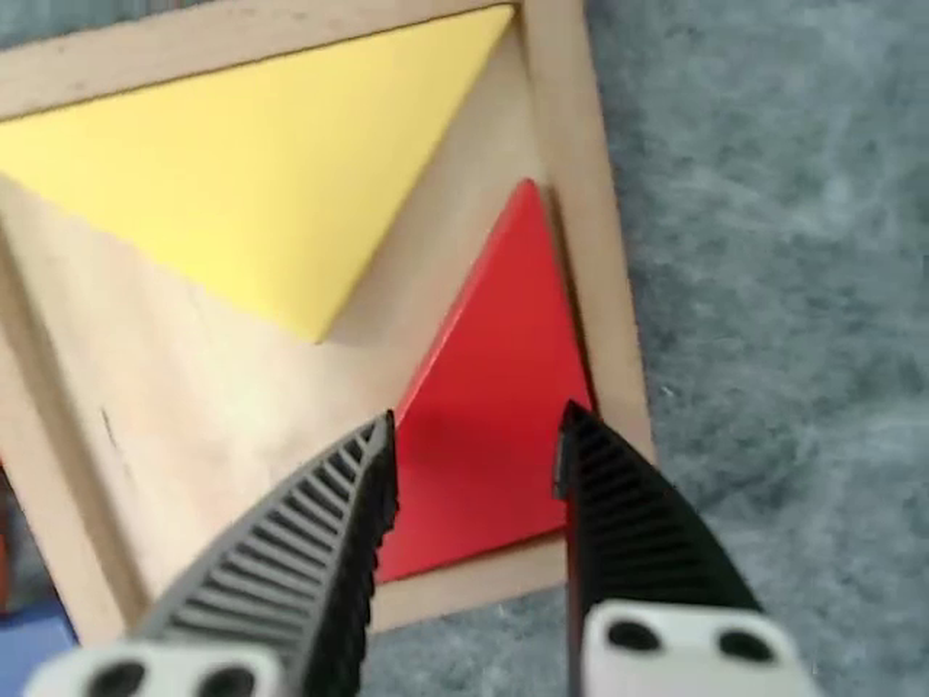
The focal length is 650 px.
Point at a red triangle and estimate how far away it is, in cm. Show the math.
Pixel: (485, 421)
Endpoints: (458, 561), (541, 203)
Span in the image = √((541 − 458)² + (561 − 203)²) = 367 px
True span ≈ 7.4 cm
Distance = focal length × true span ÷ span in the image = 650 × 7.4 ÷ 367 = 13.1 cm
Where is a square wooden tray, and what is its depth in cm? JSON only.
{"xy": [572, 176], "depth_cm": 12.2}
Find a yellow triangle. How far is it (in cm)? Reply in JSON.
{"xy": [275, 190], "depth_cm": 11.8}
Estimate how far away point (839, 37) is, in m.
0.13
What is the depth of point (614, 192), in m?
0.13
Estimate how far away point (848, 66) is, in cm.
12.8
